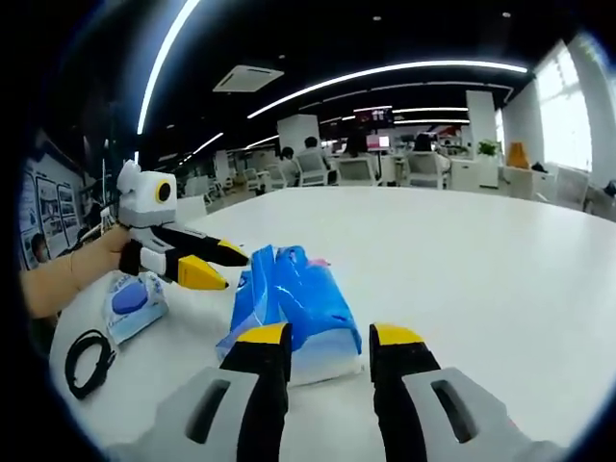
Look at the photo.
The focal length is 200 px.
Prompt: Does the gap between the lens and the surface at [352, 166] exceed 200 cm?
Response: Yes

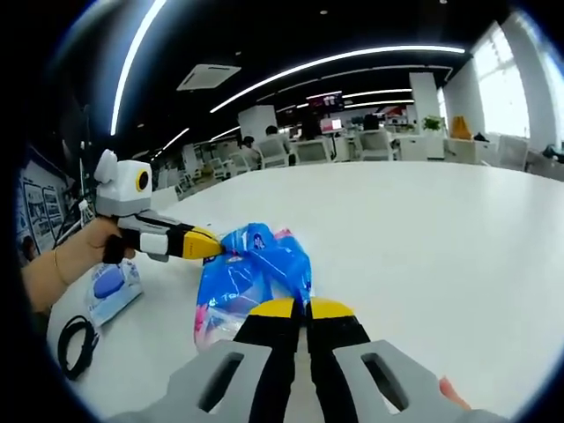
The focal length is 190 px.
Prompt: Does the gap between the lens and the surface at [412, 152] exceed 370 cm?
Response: No

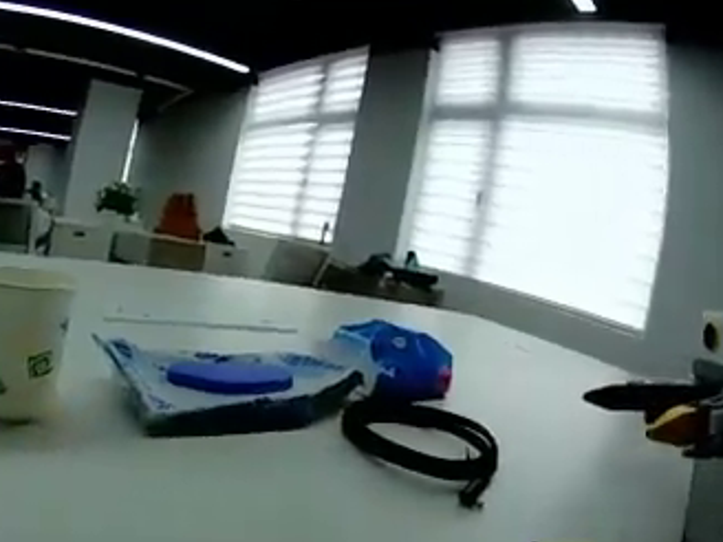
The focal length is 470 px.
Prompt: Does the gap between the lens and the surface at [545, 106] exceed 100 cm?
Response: Yes

